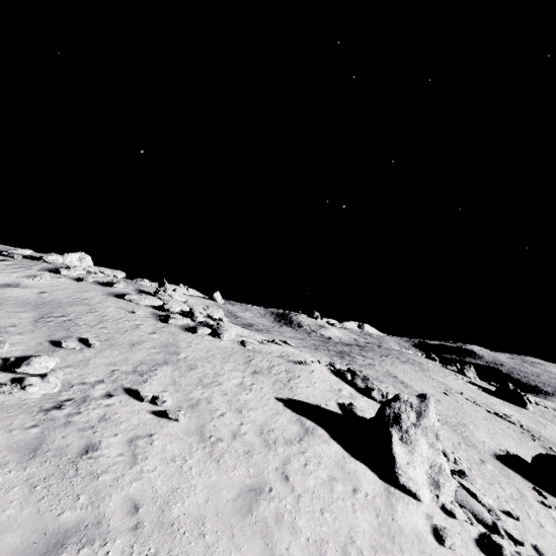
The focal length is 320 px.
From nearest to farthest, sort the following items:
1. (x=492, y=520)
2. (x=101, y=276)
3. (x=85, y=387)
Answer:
(x=85, y=387) → (x=492, y=520) → (x=101, y=276)

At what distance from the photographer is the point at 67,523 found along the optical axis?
6.12 m

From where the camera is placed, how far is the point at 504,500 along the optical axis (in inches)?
558

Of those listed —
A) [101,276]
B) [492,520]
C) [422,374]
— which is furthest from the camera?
[422,374]

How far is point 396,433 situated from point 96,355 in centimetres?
1174

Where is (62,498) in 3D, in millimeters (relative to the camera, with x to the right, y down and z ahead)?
(-4264, 4404, 6552)

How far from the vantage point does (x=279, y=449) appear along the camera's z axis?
1041 cm

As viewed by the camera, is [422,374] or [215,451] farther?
[422,374]

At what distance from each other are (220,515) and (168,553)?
1430 mm

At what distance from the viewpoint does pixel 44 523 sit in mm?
5993

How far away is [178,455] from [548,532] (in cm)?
1574

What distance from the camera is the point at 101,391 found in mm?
10360

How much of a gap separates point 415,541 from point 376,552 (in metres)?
1.79

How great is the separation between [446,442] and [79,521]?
18.2m

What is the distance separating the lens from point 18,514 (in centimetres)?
600

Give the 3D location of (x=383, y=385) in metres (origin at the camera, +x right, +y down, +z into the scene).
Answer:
(8.51, 8.73, 25.86)

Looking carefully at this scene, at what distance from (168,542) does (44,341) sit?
29.7 feet

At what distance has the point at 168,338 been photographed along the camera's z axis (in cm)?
1593

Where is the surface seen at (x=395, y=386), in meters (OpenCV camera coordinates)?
(10.11, 9.39, 27.54)

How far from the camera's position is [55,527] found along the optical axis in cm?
598

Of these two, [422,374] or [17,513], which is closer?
[17,513]

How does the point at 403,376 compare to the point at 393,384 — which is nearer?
the point at 393,384

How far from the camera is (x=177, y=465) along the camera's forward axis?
8.41 meters
